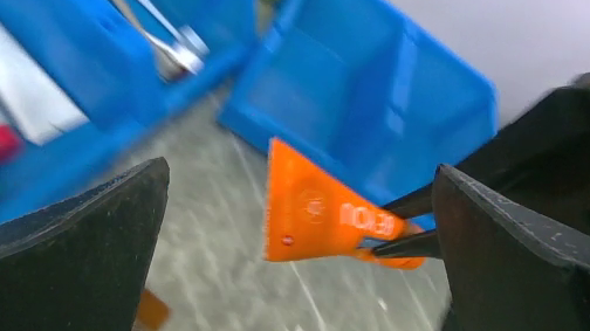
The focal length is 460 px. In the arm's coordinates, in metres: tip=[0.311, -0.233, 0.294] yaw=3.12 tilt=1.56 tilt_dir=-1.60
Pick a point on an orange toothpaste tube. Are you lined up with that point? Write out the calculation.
Orange toothpaste tube: pixel (316, 218)
Spot straight below the gripper: (259, 209)
Offset right in the picture ≈ 0.026 m
Offset up in the picture ≈ 0.005 m
Picture right, in the arm's axes = (cos(yaw), sin(yaw)) = (cos(3.12), sin(3.12)) = (-1.000, 0.022)
Picture up, in the arm's axes = (-sin(yaw), cos(yaw)) = (-0.022, -1.000)
Move = offset right × picture right + offset up × picture up = 0.026 × (-1.000, 0.022) + 0.005 × (-0.022, -1.000) = (-0.026, -0.004) m
New position = tip + move = (0.311, -0.233) + (-0.026, -0.004) = (0.285, -0.237) m
Distance to move = √((-0.026)² + (-0.004)²) = 0.026 m
Lined up (within 0.02 m)? 0.026 ≥ 0.02, so no
